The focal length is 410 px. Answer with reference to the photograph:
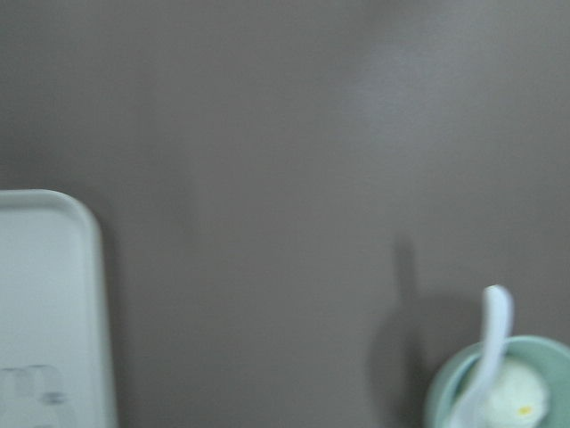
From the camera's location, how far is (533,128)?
14.35 inches

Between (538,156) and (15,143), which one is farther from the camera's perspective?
(538,156)

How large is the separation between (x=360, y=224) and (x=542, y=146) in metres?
0.185

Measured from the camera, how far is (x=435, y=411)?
0.286 m

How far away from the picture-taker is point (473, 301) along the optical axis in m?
0.336

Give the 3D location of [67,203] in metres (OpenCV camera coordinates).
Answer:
(-0.152, -0.009, 0.289)

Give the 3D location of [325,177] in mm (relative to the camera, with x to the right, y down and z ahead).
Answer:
(32, -30, 326)

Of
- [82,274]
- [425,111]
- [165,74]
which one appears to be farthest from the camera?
[425,111]

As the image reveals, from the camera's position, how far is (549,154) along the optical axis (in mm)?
365

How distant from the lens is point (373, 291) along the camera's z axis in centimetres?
32.3

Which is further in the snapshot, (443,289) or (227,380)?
(443,289)

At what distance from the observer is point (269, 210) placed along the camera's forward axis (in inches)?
12.42

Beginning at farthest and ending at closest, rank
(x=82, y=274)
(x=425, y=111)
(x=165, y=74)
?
(x=425, y=111), (x=165, y=74), (x=82, y=274)

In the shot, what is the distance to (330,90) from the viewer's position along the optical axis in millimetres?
335

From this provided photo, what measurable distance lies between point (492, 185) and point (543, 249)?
2.79 inches

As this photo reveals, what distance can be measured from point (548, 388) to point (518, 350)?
0.040 meters

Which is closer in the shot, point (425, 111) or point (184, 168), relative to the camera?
point (184, 168)

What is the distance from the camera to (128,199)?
0.980 ft

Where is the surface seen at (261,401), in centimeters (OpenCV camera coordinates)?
(-1.7, 13.3, 29.9)

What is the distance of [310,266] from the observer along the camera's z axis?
31.6 cm

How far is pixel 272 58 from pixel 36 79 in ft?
0.572

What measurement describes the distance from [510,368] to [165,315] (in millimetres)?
246

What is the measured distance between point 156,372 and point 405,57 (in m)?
0.316
